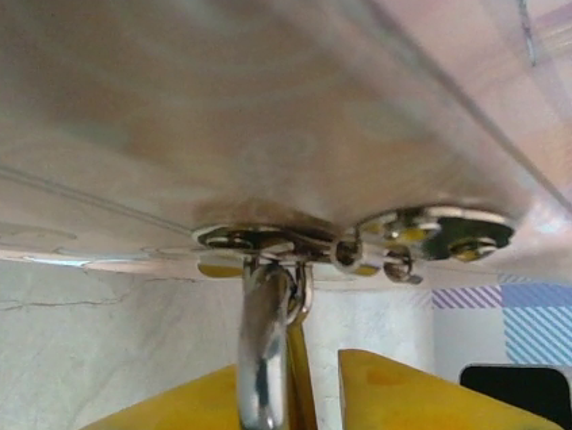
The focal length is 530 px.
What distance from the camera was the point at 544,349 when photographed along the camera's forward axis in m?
0.616

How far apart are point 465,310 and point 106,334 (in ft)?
1.929

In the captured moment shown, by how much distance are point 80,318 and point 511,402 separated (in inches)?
5.74

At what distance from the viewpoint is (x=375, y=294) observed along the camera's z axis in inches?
15.82

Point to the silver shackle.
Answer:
(264, 342)

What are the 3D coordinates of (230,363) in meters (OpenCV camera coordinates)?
(-0.021, 0.056, 0.209)

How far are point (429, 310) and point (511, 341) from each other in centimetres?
12.3

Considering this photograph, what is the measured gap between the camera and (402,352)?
464 millimetres

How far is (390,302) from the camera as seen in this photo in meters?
0.443

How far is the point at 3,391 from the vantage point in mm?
122

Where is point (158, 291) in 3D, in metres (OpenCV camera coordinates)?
(-0.040, 0.024, 0.173)

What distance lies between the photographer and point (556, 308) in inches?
24.49

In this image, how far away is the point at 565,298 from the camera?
62.1cm

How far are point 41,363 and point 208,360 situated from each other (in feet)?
0.240

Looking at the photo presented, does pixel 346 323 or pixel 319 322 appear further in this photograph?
pixel 346 323

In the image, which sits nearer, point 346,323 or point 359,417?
point 359,417

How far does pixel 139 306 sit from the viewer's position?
6.46 inches
